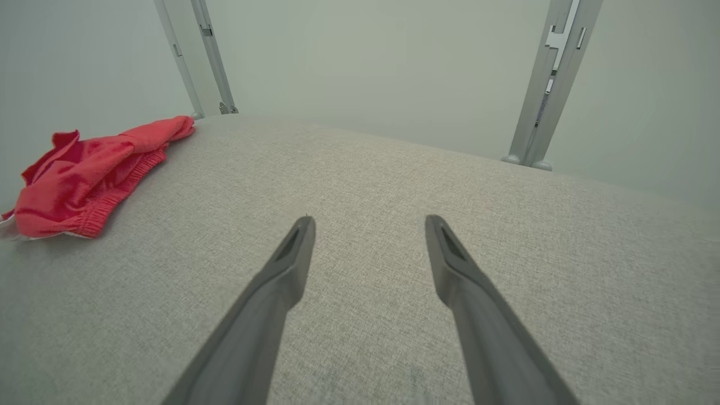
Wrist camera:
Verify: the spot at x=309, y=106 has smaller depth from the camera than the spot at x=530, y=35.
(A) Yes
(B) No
B
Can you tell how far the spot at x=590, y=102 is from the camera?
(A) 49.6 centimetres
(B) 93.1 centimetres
A
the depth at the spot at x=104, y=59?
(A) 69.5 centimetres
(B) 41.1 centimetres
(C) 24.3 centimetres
A
